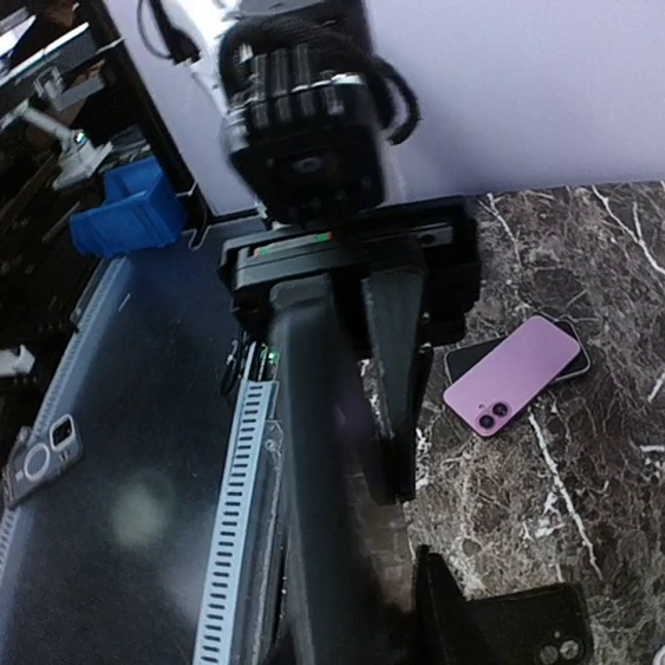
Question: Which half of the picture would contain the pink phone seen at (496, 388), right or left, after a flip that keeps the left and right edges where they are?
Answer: right

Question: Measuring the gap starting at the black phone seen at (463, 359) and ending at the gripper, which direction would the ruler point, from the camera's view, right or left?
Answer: left

